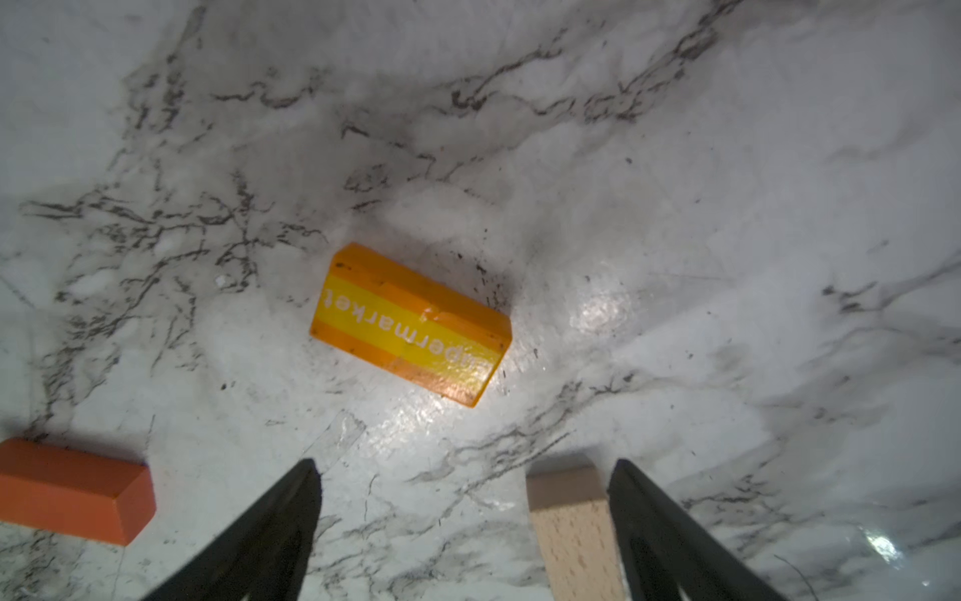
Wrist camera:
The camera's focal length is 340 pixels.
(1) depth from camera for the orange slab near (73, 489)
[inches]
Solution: Approximately 5.2 in.
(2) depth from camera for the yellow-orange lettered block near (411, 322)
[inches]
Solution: Approximately 3.9 in.
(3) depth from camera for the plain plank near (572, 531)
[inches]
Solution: Approximately 5.0 in.
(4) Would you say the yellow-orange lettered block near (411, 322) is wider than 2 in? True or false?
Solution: false
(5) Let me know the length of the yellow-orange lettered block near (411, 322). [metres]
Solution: Probably 0.057 m.
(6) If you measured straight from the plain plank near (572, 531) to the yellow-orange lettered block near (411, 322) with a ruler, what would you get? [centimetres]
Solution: Roughly 10.0 cm.
